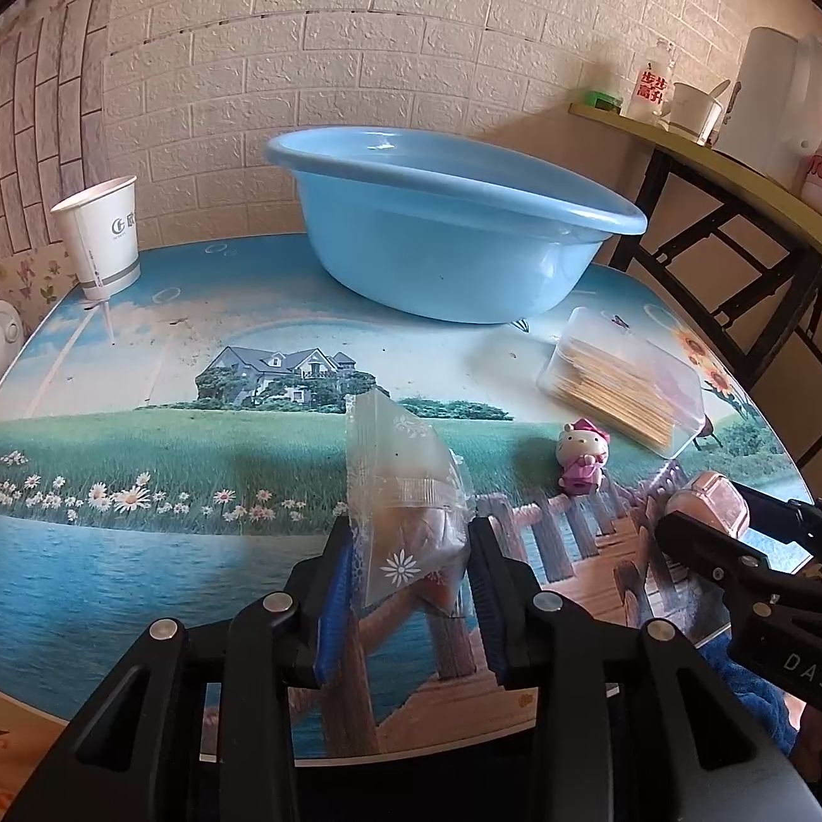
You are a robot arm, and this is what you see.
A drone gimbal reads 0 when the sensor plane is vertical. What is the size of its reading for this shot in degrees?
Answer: 45
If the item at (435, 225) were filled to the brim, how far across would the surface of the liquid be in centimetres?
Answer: 24.1
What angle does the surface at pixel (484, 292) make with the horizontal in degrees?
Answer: 73
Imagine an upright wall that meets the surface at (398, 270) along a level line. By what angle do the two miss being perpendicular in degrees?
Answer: 75
